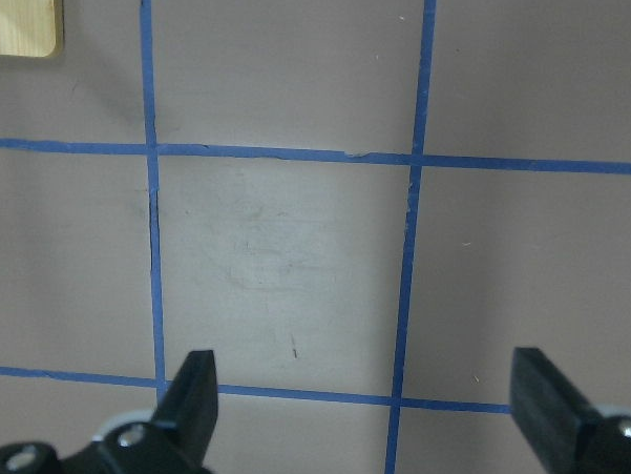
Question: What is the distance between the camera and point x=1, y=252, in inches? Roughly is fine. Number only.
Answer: 19

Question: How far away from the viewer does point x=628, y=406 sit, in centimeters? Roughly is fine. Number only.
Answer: 46

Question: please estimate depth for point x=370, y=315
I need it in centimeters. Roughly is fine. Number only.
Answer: 47

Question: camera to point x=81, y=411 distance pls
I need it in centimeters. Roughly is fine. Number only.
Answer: 52

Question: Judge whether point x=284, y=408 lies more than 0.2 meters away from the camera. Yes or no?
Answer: Yes

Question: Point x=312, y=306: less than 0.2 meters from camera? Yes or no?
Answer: No

